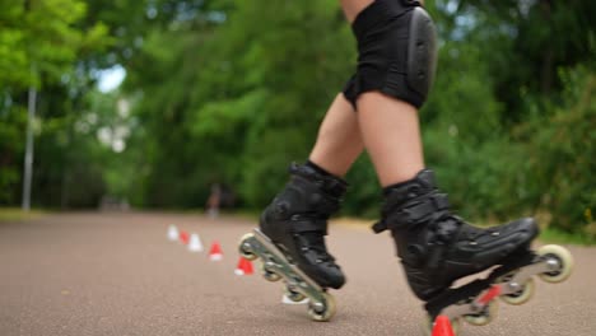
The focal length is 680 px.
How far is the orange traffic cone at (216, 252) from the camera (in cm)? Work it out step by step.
Edge pixels: (215, 241), (215, 260)
Real span: about 18.2 cm
Apparent span = 260 - 241 = 19 px
Distance = focal length * real span / apparent span = 680 * 18.2 / 19 = 651.4 cm
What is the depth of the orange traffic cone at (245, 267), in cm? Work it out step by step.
Edge pixels: (234, 270), (253, 270)
Real span: about 13.5 cm
Apparent span = 253 - 234 = 19 px
Distance = focal length * real span / apparent span = 680 * 13.5 / 19 = 483.2 cm
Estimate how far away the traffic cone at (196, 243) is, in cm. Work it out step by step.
Edge pixels: (195, 233), (195, 252)
Real span: about 20.6 cm
Apparent span = 252 - 233 = 19 px
Distance = focal length * real span / apparent span = 680 * 20.6 / 19 = 737.3 cm
